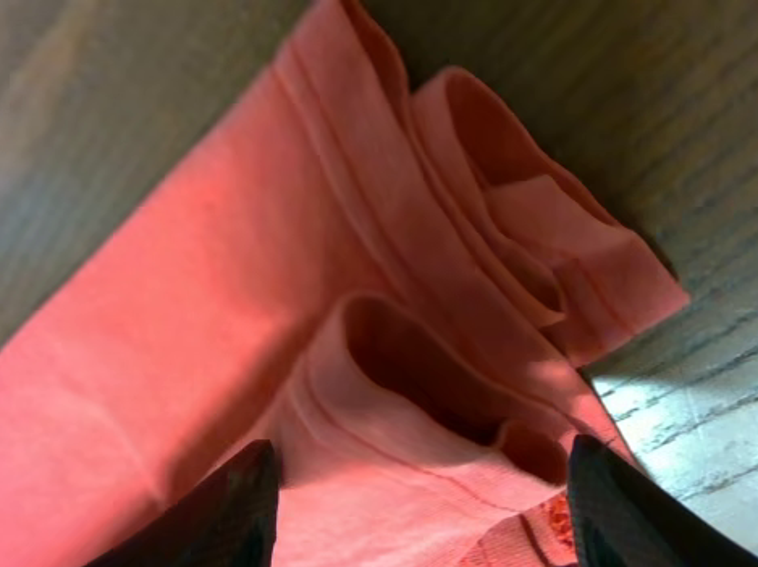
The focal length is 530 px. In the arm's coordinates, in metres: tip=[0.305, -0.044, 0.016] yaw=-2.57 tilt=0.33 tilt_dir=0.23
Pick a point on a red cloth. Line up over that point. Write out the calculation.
Red cloth: pixel (364, 199)
Where the gripper would land: (427, 461)
Error right in the picture ≈ -0.015 m
Error up in the picture ≈ 0.047 m
Picture right, in the arm's axes = (cos(yaw), sin(yaw)) = (cos(-2.57), sin(-2.57)) = (-0.841, -0.541)
Picture up, in the arm's axes = (-sin(yaw), cos(yaw)) = (0.541, -0.841)
Move = error right × picture right + error up × picture up = -0.015 × (-0.841, -0.541) + 0.047 × (0.541, -0.841) = (0.038, -0.031) m
New position = tip + move = (0.305, -0.044) + (0.038, -0.031) = (0.343, -0.075) m
Distance to move = √(0.038² + (-0.031)²) = 0.049 m
Already lined up (within 0.02 m)? 0.049 ≥ 0.02, so no
